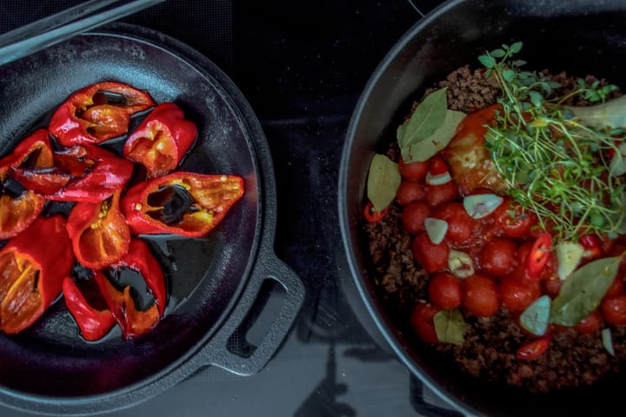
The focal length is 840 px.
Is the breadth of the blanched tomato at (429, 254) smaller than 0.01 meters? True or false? False.
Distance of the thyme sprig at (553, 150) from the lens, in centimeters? Its depth is about 50.8 centimeters.
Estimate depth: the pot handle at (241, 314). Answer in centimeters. It's about 54.6 centimeters away.
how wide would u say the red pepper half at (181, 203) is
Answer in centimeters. About 4.4 centimeters across.
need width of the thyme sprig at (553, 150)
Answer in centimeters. 8.8 centimeters
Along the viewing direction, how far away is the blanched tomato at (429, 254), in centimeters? About 53.1 centimeters.
